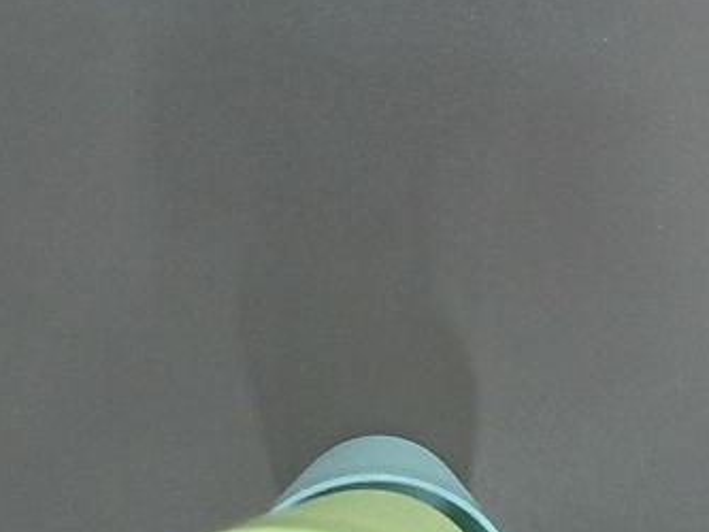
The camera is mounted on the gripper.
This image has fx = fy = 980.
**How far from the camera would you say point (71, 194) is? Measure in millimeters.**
About 326 mm.

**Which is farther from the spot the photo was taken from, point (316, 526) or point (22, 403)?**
Point (22, 403), by depth.

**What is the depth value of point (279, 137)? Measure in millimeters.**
322 mm.

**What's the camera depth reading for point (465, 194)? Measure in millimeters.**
Estimated at 322 mm.

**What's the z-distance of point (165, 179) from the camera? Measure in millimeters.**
325 mm from the camera.

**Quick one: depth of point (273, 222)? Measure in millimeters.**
Point (273, 222) sits about 324 mm away.

